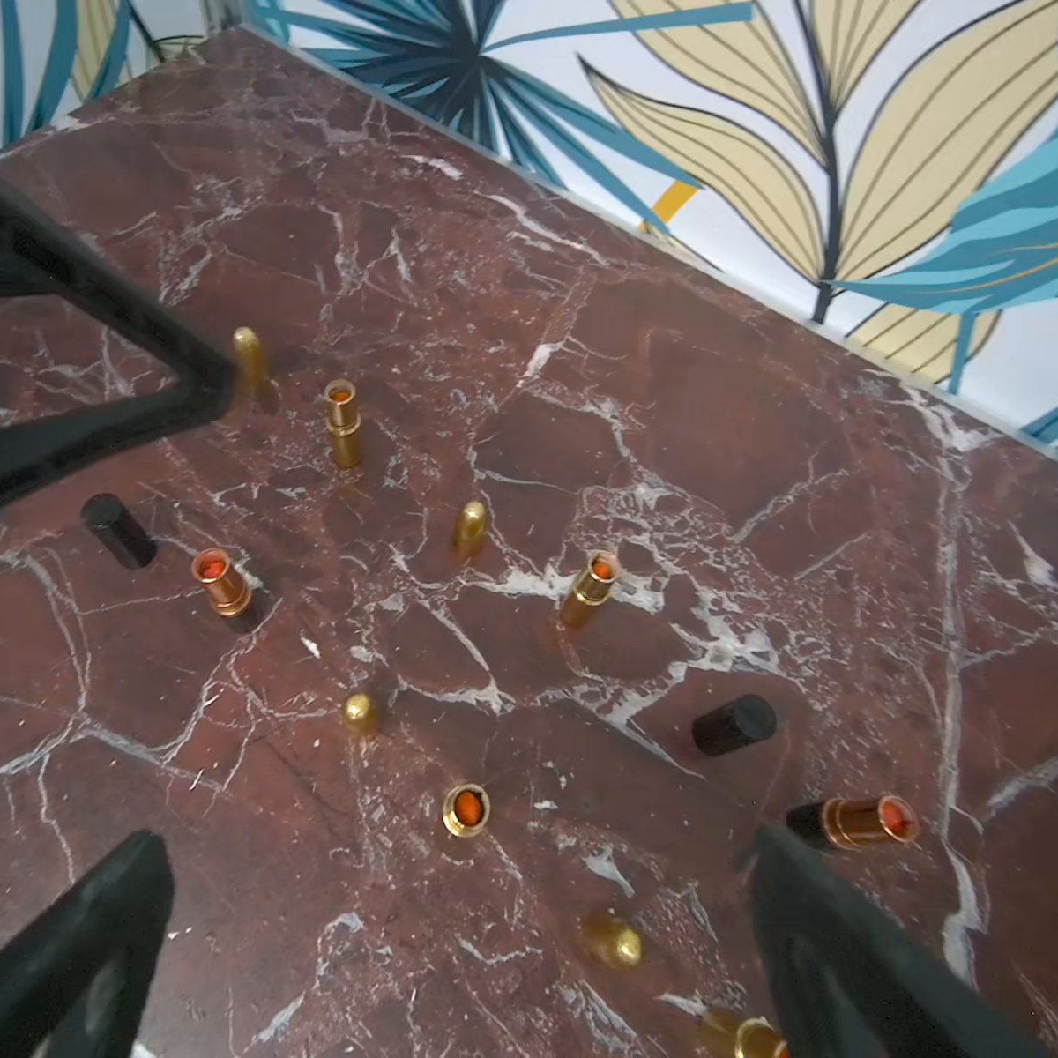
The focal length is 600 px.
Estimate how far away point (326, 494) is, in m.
0.369
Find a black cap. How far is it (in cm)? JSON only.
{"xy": [117, 529], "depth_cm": 30.7}
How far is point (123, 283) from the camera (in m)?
0.119
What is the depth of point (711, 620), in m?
0.349
